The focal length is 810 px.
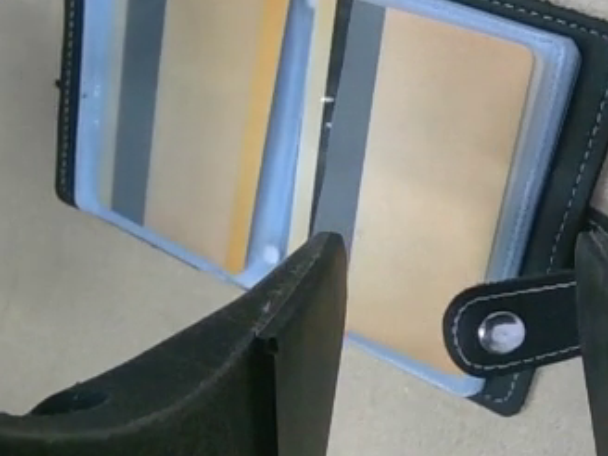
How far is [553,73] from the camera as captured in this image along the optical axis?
0.169 meters

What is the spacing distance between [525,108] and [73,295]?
0.178 meters

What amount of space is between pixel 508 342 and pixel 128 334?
155 millimetres

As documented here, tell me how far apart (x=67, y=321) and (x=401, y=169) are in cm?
15.0

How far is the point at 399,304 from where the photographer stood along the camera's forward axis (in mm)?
216

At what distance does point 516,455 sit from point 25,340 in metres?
0.187

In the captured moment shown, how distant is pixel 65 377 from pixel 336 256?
0.199m

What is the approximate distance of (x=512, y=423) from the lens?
209mm

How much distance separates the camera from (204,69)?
223 mm

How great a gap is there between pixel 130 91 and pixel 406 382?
4.43 inches

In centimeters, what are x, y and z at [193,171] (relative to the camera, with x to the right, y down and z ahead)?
(-3.0, -1.6, 23.7)

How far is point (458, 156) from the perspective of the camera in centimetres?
19.1

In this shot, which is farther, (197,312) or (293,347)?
(197,312)

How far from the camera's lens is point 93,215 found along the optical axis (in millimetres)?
269

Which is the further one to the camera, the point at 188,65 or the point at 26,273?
the point at 26,273

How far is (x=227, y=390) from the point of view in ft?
0.274

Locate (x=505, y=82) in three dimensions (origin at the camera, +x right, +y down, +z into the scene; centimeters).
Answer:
(4.6, -3.3, 17.7)

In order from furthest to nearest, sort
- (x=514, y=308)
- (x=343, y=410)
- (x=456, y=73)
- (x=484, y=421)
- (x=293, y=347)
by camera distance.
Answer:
(x=343, y=410) → (x=484, y=421) → (x=456, y=73) → (x=514, y=308) → (x=293, y=347)

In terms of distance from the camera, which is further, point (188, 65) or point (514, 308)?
point (188, 65)

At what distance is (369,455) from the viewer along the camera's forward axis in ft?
0.791

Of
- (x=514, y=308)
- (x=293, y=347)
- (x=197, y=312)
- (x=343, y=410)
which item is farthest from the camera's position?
(x=197, y=312)

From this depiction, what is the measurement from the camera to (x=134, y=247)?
267 millimetres

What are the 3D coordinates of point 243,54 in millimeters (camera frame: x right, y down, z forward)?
(-15, -45, 215)
